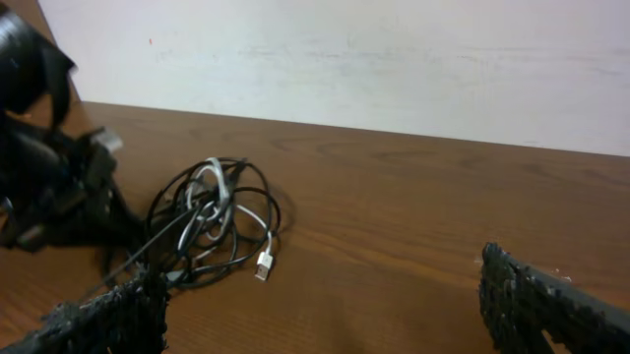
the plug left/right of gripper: Left.
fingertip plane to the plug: 195mm.
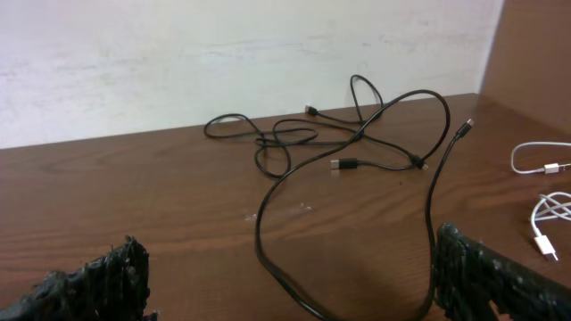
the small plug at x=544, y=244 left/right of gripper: Right.
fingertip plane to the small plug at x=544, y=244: 152mm.
